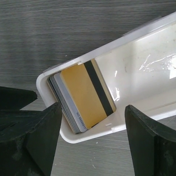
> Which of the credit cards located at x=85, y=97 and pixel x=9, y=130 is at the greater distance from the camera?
the credit cards located at x=85, y=97
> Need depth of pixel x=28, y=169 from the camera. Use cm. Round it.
approx. 8 cm
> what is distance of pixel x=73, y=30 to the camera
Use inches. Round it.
approx. 9 in
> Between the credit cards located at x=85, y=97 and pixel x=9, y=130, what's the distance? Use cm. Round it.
approx. 14 cm
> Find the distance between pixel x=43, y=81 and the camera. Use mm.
approx. 201 mm
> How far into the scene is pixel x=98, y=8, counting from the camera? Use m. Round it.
approx. 0.22 m
